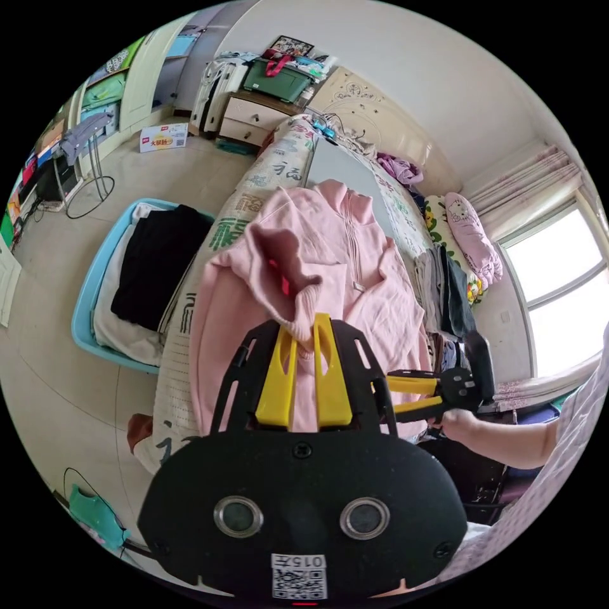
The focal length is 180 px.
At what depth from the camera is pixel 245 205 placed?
1.126 feet

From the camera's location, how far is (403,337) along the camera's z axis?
41.8 centimetres

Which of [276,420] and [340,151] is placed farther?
[340,151]

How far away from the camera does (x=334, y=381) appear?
0.248 ft

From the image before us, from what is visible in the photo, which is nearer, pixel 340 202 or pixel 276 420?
pixel 276 420

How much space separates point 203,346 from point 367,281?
14.69 inches

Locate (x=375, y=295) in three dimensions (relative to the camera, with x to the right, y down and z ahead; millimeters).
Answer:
(164, -37, 402)

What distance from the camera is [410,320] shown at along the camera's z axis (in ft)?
1.50

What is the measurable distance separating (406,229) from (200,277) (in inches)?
37.23

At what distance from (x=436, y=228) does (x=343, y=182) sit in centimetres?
96.0

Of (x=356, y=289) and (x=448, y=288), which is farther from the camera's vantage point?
(x=448, y=288)

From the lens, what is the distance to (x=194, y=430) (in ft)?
0.56

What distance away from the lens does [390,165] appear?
3.642ft

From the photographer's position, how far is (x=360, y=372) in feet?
0.26

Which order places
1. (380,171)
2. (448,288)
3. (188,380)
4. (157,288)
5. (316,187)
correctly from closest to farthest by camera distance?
1. (188,380)
2. (157,288)
3. (316,187)
4. (448,288)
5. (380,171)

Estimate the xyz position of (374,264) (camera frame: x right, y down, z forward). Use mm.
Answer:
(190, -131, 466)

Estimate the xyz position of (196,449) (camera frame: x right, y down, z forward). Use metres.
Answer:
(-0.037, 0.047, 0.042)

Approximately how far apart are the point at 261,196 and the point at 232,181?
28.92 inches

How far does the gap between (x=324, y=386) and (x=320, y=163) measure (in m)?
0.79

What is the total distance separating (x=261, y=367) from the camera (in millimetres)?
81

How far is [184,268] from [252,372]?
0.46 meters

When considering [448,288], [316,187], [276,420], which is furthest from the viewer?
[448,288]

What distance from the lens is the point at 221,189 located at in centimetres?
77.5
